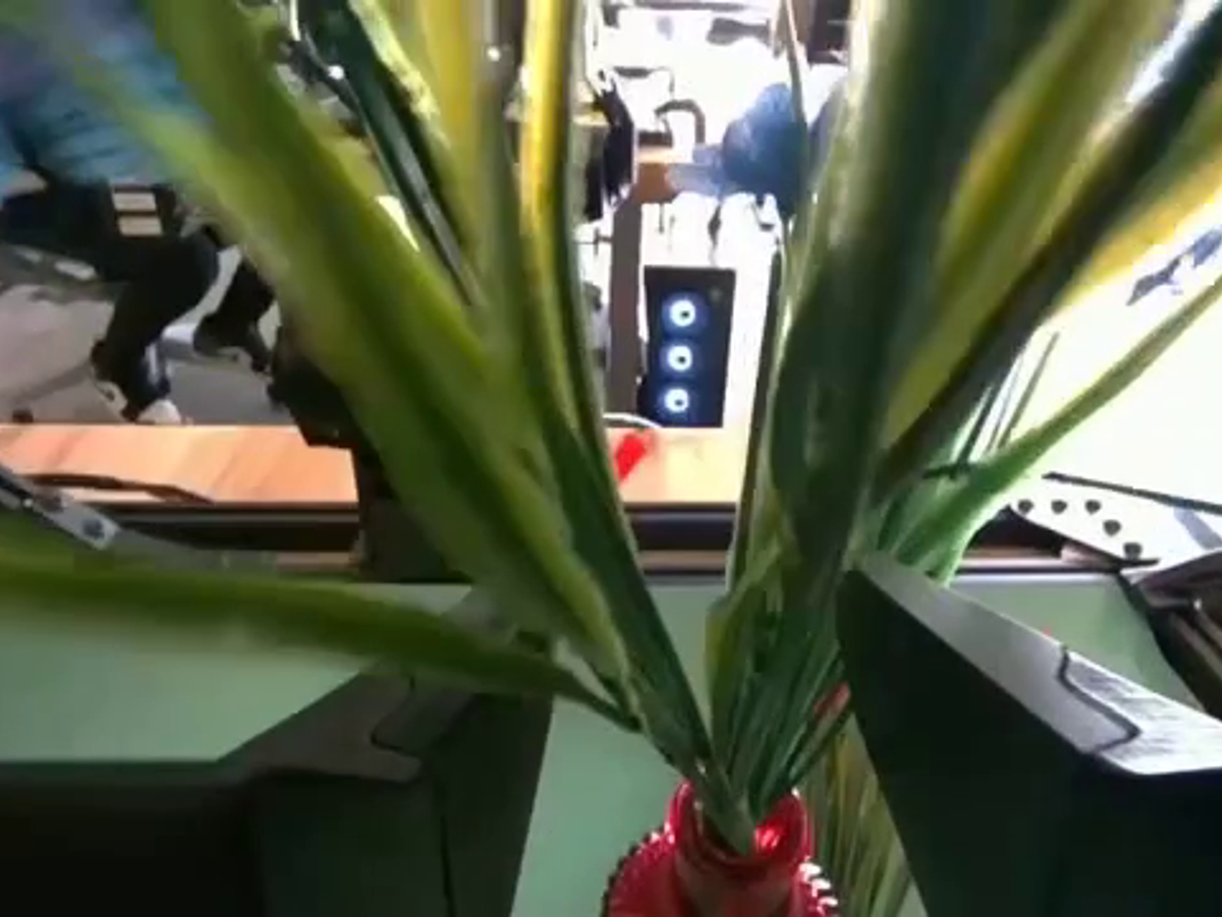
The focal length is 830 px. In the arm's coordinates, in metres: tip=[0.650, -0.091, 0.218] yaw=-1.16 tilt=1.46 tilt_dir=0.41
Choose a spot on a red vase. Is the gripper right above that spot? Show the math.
Red vase: pixel (742, 882)
Going straight down, the gripper lands at: (705, 704)
Error right in the image ≈ 0.015 m
Error up in the image ≈ 0.017 m (measured in the arm's xy plane; from this camera angle, the point appears below the landing spot)
Image right, in the arm's axes = (cos(yaw), sin(yaw)) = (cos(-1.16), sin(-1.16)) = (0.399, -0.917)
Image up, in the arm's axes = (-sin(yaw), cos(yaw)) = (0.917, 0.399)
Move = error right × image right + error up × image up = 0.015 × (0.399, -0.917) + 0.017 × (0.917, 0.399) = (0.022, -0.007) m
Goal = tip + move = (0.650, -0.091) + (0.022, -0.007) = (0.672, -0.098) m
Distance to move = √(0.022² + (-0.007)²) = 0.023 m
Lined up (within 0.02 m)? 0.023 ≥ 0.02, so no
